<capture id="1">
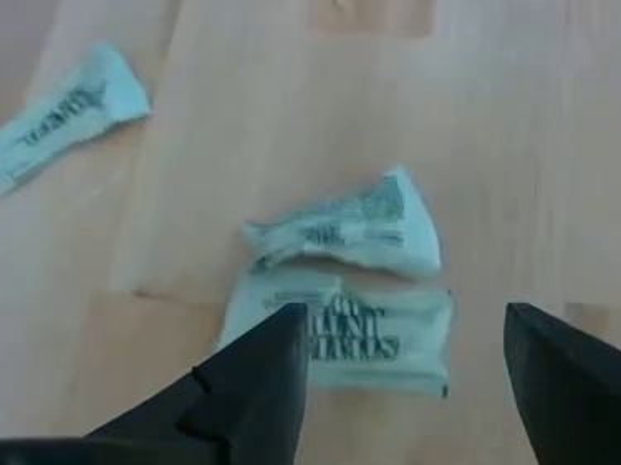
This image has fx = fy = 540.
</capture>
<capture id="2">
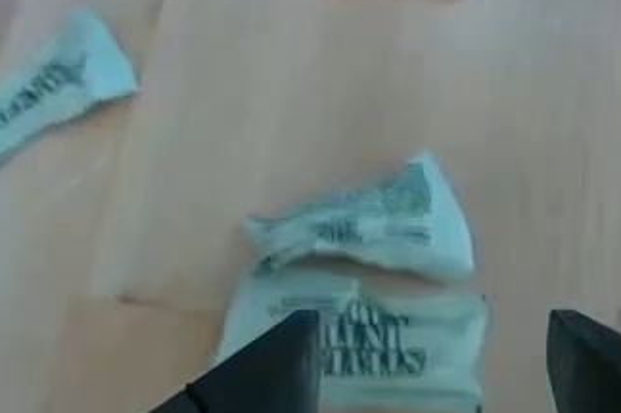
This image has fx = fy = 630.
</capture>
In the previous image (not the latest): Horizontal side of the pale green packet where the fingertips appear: right
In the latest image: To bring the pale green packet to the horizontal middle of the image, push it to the right.
